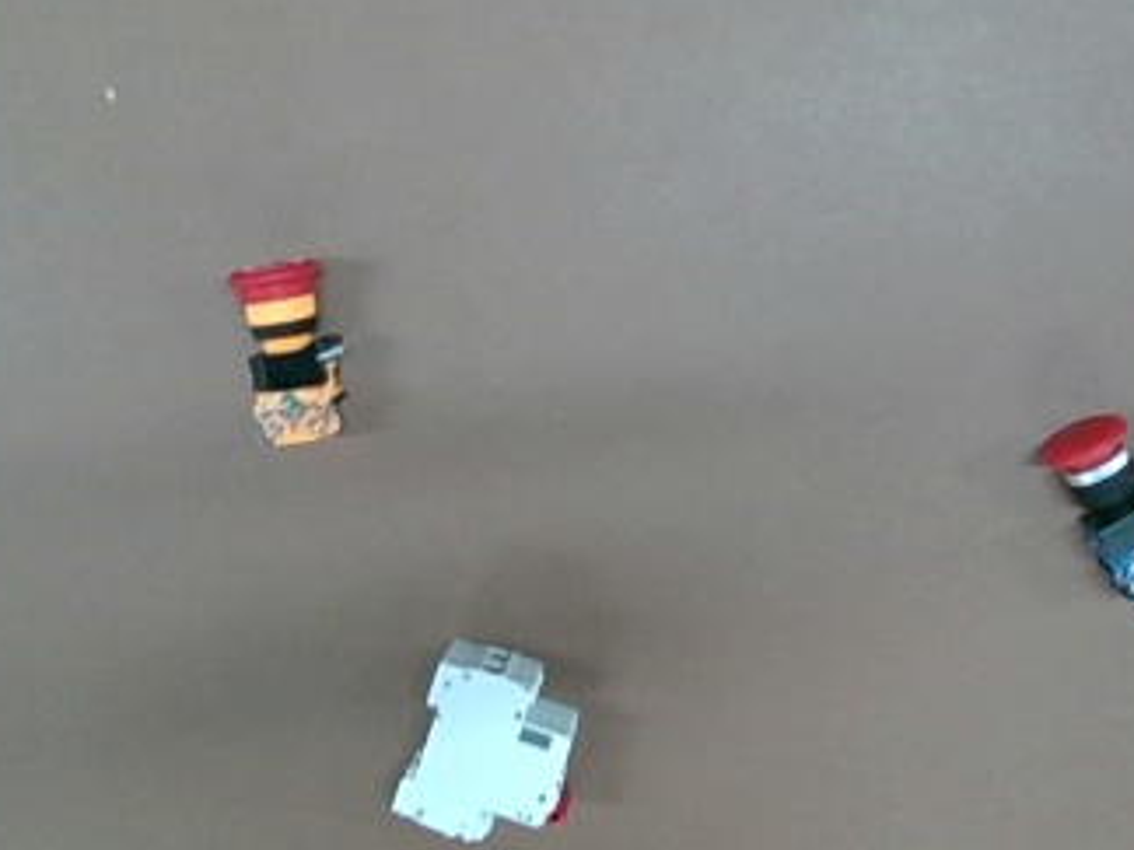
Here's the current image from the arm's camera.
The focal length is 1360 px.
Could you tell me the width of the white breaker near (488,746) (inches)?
2.5 inches or so.
